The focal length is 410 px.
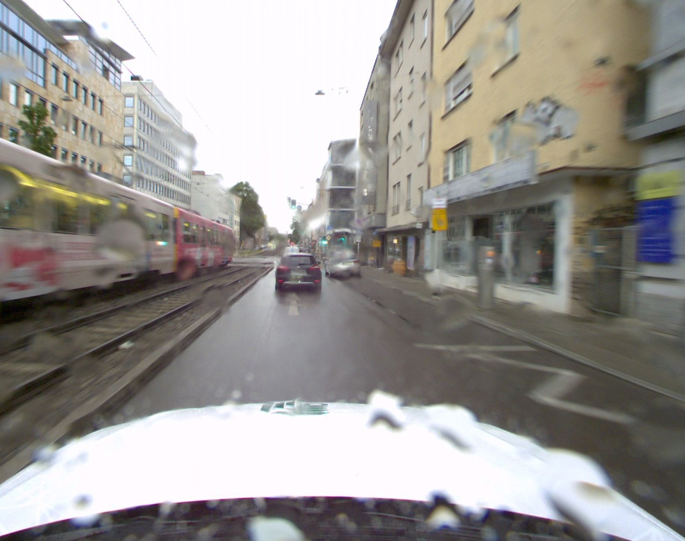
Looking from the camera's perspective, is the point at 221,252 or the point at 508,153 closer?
the point at 508,153

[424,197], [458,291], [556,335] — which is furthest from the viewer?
[424,197]

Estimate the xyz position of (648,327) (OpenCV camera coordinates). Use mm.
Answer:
(5162, 927, 7870)

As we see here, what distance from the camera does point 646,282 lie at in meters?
7.94

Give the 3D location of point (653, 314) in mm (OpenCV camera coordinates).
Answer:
(5192, 705, 7799)

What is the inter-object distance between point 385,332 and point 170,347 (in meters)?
4.03

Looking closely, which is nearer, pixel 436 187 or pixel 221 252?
pixel 436 187

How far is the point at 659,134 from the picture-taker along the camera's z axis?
7562mm

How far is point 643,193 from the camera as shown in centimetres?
794

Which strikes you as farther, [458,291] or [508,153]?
[458,291]

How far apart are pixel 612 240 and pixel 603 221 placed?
450 mm

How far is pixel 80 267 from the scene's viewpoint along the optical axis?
941cm

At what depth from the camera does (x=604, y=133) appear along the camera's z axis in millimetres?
9895

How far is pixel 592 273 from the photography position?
33.0ft

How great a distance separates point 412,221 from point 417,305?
11.4 meters

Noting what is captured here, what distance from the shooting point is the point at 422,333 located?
8212 millimetres

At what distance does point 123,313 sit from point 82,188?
10.6 feet

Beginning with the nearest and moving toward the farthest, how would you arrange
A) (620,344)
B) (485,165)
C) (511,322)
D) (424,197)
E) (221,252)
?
(620,344) < (511,322) < (485,165) < (424,197) < (221,252)

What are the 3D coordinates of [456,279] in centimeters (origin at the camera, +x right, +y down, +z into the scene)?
(421, 29, 1642)

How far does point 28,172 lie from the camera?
729 centimetres

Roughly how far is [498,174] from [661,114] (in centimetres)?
421

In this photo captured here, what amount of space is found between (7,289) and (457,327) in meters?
8.76

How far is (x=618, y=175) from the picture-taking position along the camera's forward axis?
32.6 feet
